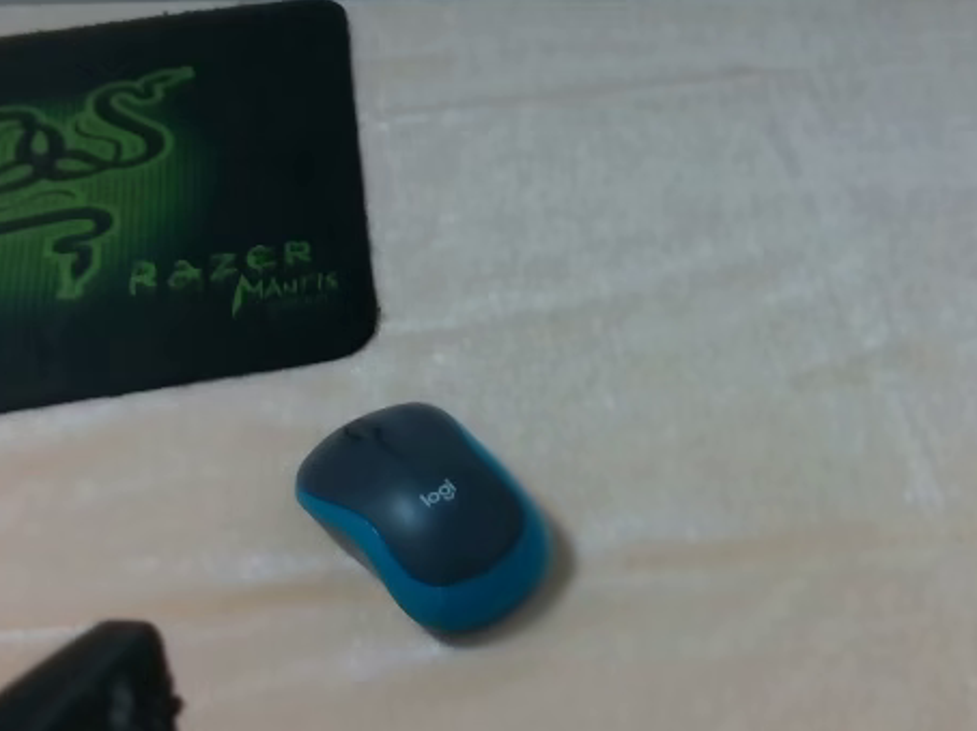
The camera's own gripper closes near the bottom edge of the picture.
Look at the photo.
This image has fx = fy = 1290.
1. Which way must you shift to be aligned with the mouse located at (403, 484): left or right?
Left, no doubt.
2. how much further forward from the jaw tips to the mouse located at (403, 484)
0.261 m or so.
